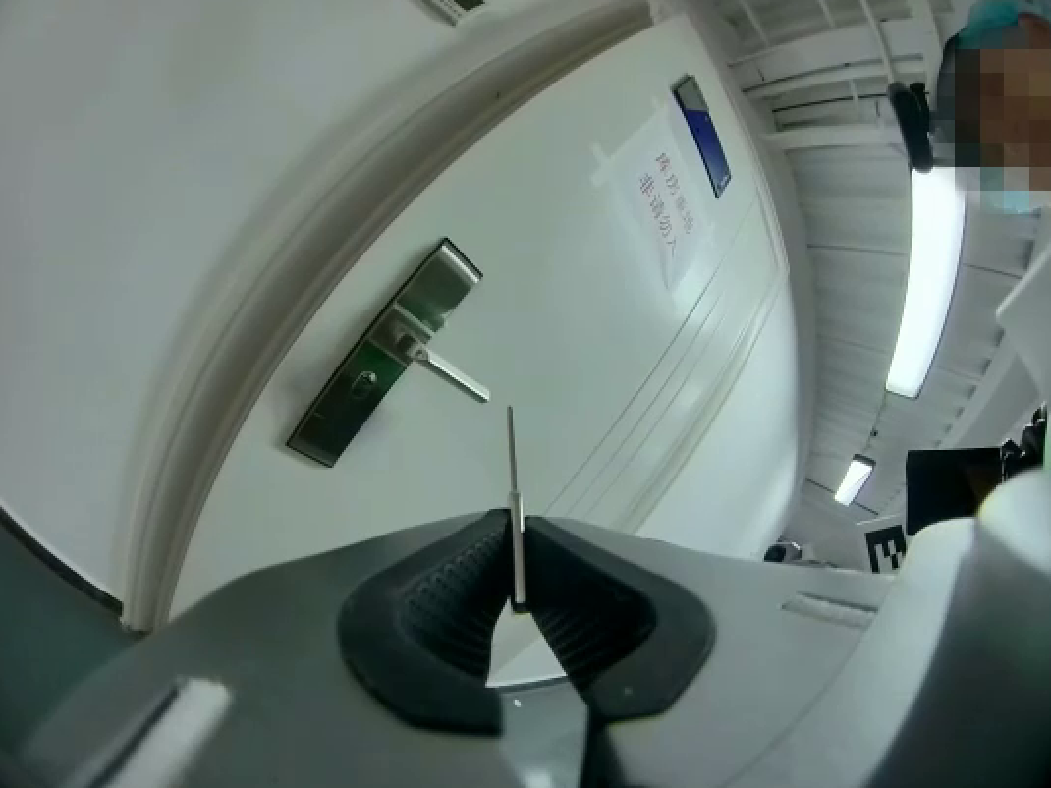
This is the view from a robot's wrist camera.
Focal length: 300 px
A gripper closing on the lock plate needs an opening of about 67 mm.
